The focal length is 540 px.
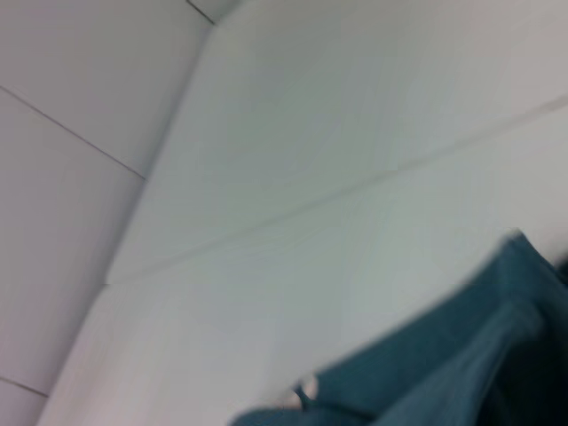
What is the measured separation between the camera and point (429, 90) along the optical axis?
444 millimetres

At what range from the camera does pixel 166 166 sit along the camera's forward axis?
35.52 inches

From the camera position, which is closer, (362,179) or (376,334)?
(376,334)

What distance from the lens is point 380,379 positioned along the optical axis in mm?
329

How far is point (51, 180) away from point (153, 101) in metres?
0.248

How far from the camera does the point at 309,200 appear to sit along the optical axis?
50.1cm

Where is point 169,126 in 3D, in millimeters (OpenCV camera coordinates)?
(-226, -168, 1021)

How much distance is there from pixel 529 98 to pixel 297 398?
0.828ft

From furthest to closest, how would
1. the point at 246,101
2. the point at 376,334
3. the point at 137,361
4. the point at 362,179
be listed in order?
the point at 246,101 > the point at 137,361 > the point at 362,179 > the point at 376,334

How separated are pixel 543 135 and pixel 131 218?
712mm

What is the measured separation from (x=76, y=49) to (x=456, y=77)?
0.730m

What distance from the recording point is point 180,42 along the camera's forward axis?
1.074 meters

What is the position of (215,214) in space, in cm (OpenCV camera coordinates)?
(-9.0, -0.1, 65.0)

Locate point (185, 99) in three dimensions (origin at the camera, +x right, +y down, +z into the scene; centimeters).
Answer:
(-19.8, -21.9, 102.5)

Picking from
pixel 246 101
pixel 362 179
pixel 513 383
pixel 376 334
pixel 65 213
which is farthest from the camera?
pixel 65 213

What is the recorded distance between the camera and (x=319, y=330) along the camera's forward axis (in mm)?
395

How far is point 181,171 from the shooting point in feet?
2.727

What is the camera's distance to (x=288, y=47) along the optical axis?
741 mm

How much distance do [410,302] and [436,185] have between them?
89 mm

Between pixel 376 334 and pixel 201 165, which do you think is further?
pixel 201 165

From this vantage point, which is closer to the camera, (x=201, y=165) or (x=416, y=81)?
(x=416, y=81)

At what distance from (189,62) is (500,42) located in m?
0.784

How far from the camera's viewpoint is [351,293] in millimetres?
389
